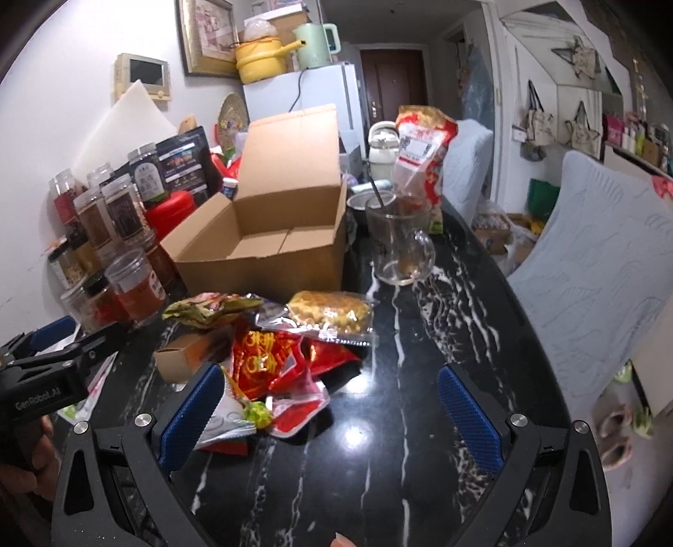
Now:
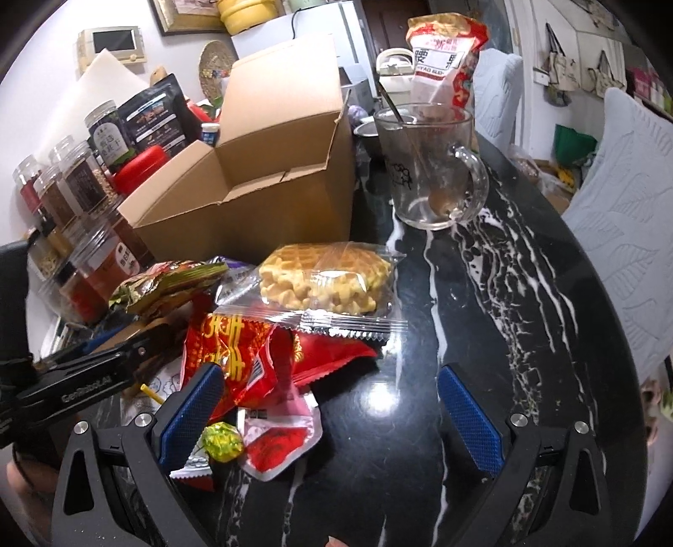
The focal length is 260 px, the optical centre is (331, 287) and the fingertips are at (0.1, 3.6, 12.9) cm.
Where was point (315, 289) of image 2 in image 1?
[326, 318]
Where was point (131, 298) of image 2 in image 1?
[201, 313]
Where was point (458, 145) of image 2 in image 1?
[418, 230]
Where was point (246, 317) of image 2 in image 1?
[278, 334]
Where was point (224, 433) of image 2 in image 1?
[262, 407]
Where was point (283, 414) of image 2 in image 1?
[303, 394]
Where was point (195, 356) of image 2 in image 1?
[238, 359]
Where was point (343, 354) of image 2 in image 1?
[340, 358]
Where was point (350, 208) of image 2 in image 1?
[342, 266]
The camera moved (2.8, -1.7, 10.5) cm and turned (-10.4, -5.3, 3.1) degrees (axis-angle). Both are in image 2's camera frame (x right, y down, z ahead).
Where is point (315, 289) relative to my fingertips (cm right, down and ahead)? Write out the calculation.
Match in image 1: (326, 318)
Lens distortion: small
With the camera's turn undone = (326, 318) rotated by (10.4, 5.3, -3.1) degrees = (351, 270)
Shift in x = 351 − 315 = 36 px
Pixels from centre = 351 − 331 = 20 px
Depth = (focal length × move right − pixels from centre × move ahead) ÷ shift = (260 × 2.8 − 20 × 10.5) ÷ 36 = (728 − 210) ÷ 36 = 518 ÷ 36 = 14.4 cm
Right of the camera = (x − centre x) × depth ÷ focal length = (315 − 331) × 14.4 ÷ 260 = -0.9 cm
Down from the camera = (y − centre y) × depth ÷ focal length = (289 − 287) × 14.4 ÷ 260 = 0.1 cm
Offset = (right, down, depth) − fingertips = (-0.9, 0.1, 14.4) − (0.1, 3.6, 12.9) = (-1.0, -3.5, 1.5) cm
Would the fingertips close on that exact spot? no
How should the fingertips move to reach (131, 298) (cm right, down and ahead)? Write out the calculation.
Match in image 1: (201, 313)
Lens distortion: too large to triangulate
Depth ≈ 13.3 cm
Right of the camera ≈ -13.1 cm
Down from the camera ≈ 0.8 cm
Offset = (right, down, depth) − fingertips = (-13.1, 0.8, 13.3) − (0.1, 3.6, 12.9) = (-13.2, -2.8, 0.4) cm
Would the fingertips close on that exact spot? no
